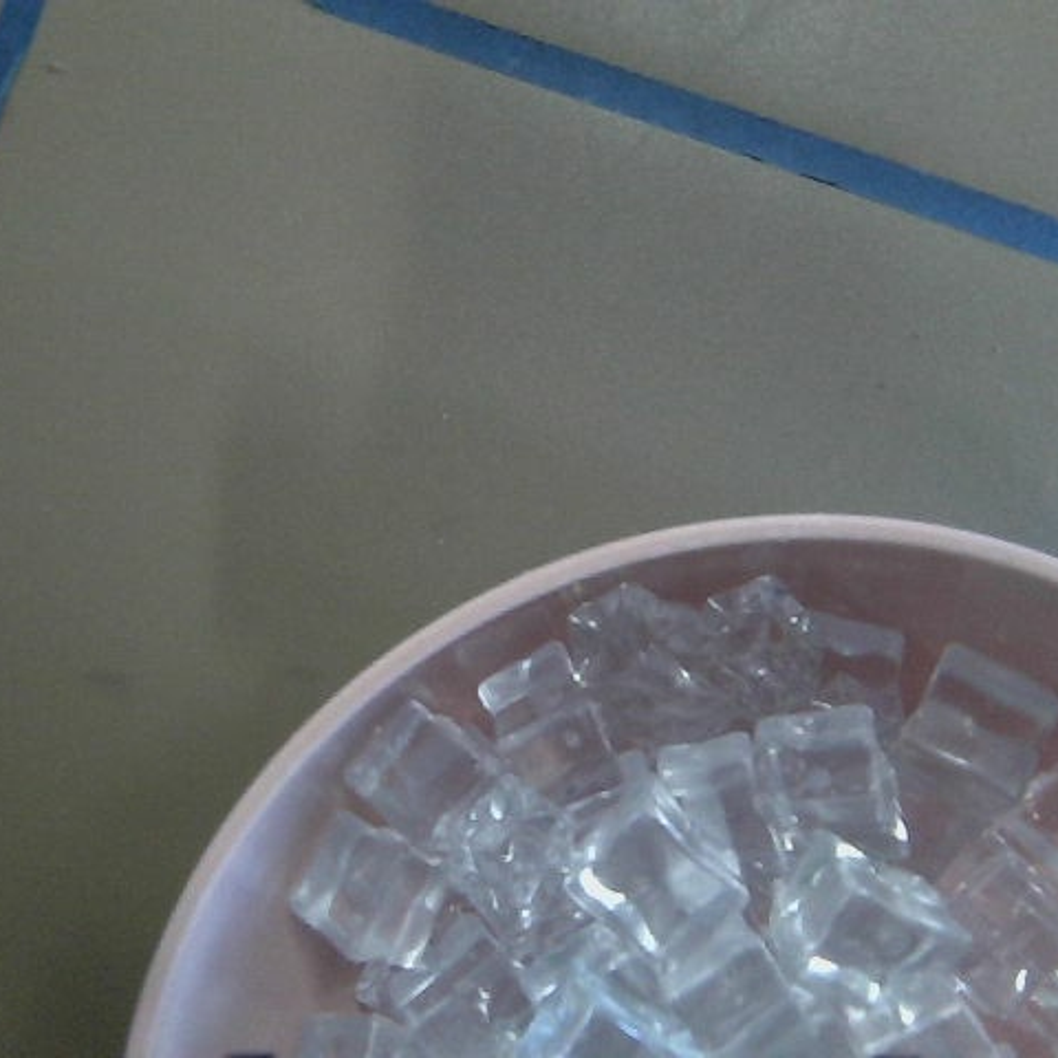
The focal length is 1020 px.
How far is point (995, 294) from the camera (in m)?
0.241
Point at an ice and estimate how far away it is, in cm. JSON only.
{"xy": [369, 893], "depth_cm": 20.0}
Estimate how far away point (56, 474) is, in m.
0.245
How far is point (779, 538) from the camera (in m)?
0.149
